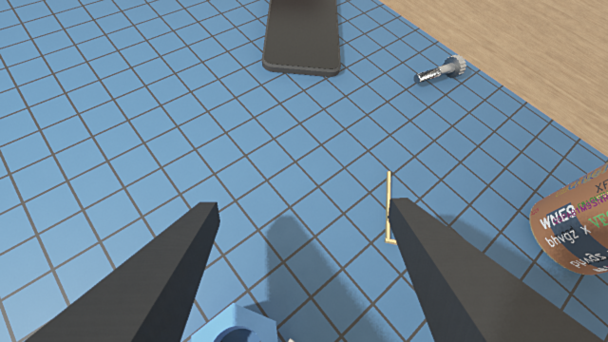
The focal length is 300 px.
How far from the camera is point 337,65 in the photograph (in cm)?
26.0

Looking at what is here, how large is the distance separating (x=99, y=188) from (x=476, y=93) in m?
0.305

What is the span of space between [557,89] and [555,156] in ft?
5.367

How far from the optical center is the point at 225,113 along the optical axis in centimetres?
23.2

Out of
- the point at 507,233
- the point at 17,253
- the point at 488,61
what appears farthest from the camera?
the point at 488,61

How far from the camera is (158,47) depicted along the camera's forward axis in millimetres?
262

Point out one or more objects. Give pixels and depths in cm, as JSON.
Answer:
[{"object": "phone", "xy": [302, 38], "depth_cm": 27.4}, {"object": "bolt", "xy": [449, 68], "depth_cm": 26.6}, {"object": "hex key", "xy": [388, 196], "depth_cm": 20.5}]

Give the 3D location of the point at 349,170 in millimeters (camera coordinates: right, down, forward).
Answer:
(32, 0, 216)

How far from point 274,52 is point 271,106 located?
55 mm

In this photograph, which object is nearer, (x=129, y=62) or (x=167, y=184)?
(x=167, y=184)

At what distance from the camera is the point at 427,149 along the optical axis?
0.763ft

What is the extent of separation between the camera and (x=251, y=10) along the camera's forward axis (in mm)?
302

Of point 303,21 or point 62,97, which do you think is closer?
point 62,97

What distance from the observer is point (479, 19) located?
1.714m

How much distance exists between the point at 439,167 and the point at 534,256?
3.19 inches

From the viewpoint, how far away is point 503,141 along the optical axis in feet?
0.803

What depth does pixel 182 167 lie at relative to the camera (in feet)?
0.671

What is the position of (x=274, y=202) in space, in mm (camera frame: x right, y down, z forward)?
(-20, 21, 198)
